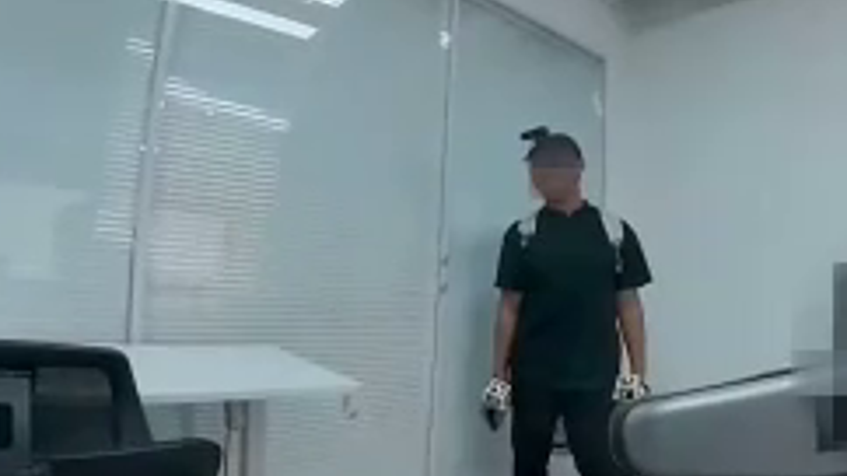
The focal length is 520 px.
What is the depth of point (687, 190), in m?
2.498
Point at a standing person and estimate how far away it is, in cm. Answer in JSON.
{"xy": [558, 313], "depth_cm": 180.5}
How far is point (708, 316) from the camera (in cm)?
236.7
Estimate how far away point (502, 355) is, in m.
1.906
